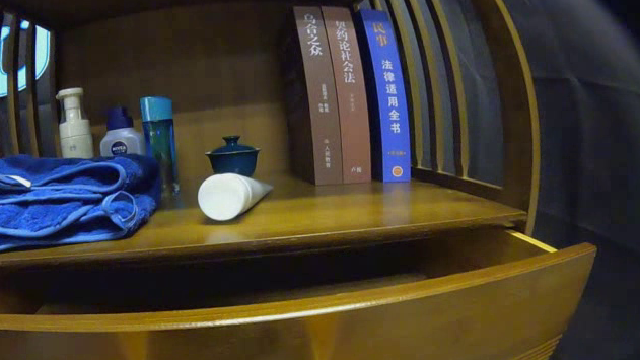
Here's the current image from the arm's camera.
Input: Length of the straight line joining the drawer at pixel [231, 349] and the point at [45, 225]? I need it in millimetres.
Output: About 175 mm.
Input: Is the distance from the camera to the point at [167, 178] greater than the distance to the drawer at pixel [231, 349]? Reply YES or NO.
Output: YES.
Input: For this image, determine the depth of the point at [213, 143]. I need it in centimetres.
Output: About 51.8 cm.
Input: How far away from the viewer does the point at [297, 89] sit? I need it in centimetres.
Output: About 43.3 cm.
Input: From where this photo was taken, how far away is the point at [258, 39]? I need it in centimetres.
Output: About 51.9 cm.
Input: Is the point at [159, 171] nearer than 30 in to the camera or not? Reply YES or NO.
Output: YES.
